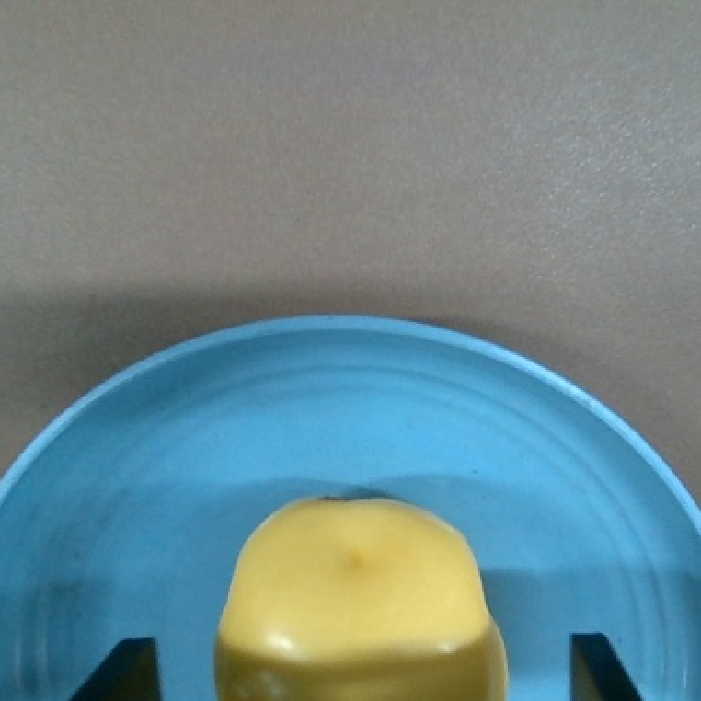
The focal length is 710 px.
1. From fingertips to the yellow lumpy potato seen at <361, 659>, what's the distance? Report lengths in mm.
Estimated at 21 millimeters.
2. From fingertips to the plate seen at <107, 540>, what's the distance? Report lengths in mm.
Estimated at 71 millimeters.
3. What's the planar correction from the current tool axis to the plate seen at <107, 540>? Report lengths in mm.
Go 65 millimeters to the left and 22 millimeters up.
